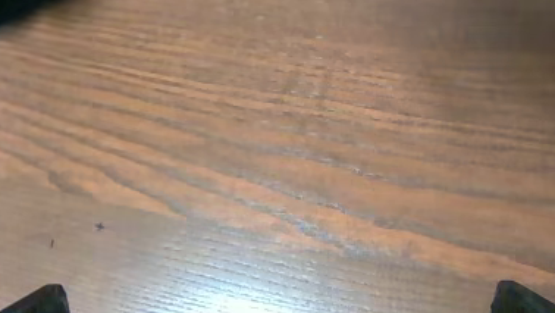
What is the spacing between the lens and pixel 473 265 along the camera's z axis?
0.270 meters

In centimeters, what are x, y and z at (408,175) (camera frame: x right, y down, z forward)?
(7.8, 1.1, 28.3)

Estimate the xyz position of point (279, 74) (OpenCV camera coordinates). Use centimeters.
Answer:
(0.1, -5.3, 30.6)

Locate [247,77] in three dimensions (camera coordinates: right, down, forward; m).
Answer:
(-0.020, -0.052, 0.310)

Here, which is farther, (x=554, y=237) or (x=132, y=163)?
(x=132, y=163)

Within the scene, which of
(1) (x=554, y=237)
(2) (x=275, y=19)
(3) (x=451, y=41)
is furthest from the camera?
(2) (x=275, y=19)

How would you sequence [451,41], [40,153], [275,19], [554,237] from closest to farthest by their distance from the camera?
[554,237], [451,41], [275,19], [40,153]

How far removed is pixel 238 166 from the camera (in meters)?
0.305

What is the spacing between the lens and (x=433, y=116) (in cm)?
28.3

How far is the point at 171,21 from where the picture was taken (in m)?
0.326

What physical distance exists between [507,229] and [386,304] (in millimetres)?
80

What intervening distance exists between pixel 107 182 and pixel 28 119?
0.081m

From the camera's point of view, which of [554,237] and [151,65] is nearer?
[554,237]

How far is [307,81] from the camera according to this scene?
30.1cm

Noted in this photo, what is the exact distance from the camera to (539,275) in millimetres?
263

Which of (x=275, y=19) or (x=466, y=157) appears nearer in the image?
(x=466, y=157)

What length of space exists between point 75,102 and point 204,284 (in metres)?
0.157

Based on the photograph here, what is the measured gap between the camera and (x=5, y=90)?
348 mm

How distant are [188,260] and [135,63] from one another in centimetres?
13.9

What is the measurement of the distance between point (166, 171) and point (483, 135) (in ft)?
0.650

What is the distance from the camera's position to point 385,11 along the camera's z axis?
295 mm

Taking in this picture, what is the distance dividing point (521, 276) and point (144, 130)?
0.248 m

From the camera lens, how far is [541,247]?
26.4cm
